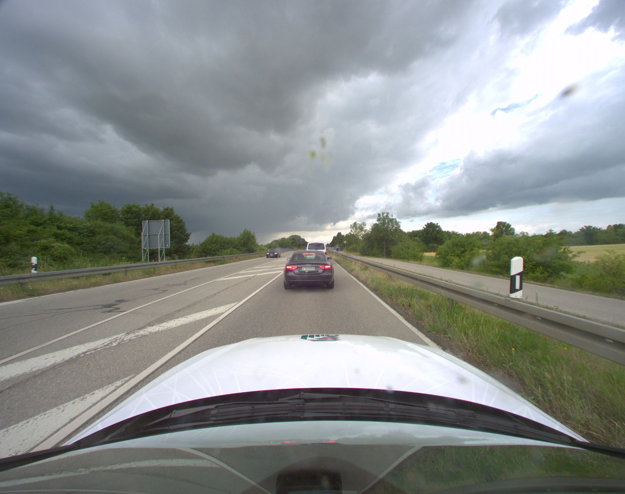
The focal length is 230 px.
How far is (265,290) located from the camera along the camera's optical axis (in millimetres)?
8295

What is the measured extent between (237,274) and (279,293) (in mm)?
6459

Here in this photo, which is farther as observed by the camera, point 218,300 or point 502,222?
point 502,222

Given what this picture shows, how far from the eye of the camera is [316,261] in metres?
7.82

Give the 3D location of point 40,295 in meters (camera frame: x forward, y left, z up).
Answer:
(7.94, 9.37, -1.66)

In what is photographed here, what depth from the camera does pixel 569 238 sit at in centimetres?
7792

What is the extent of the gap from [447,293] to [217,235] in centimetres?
4488

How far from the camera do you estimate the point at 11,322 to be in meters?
4.95

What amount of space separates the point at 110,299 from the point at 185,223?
2913 cm

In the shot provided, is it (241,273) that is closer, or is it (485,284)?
(485,284)

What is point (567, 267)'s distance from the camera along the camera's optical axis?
1030cm

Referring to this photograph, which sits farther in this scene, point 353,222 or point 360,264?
point 353,222

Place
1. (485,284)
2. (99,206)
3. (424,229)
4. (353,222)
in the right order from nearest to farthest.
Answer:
(485,284) → (99,206) → (353,222) → (424,229)

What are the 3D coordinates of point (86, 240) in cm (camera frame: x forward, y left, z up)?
(2043, 2010, 44)

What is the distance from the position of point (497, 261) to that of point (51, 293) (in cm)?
1873

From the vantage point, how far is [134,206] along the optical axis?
31.4 meters

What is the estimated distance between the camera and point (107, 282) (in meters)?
10.4

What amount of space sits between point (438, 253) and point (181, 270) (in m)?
18.9

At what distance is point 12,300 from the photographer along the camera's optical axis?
7.23 metres

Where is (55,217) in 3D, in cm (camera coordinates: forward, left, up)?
(2062, 2307, 248)

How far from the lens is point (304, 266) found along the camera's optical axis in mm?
7768

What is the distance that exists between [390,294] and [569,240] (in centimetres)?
10705

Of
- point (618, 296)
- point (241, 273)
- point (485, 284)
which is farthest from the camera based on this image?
point (241, 273)
